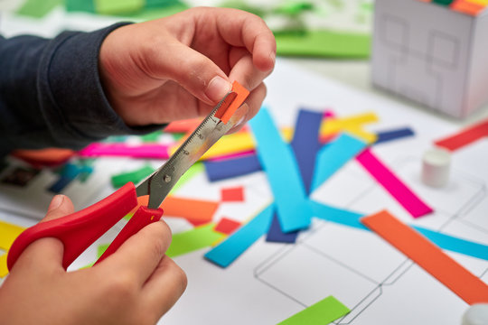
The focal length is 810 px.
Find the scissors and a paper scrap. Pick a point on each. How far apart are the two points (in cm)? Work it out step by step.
Scissors: pixel (128, 193), depth ≈ 37.5 cm
Paper scrap: pixel (281, 173), depth ≈ 50.1 cm
Gap in the image plane ≈ 7.7 cm
Depth gap = 50.1 - 37.5 = 12.6 cm
Distance = √(gap in the image plane² + depth gap²) = √(7.7² + 12.6²) = 14.8 cm
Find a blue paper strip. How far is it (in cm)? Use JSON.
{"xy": [305, 162], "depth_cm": 51.3}
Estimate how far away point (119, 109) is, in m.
0.487
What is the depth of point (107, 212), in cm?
37.2
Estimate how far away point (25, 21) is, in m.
0.701
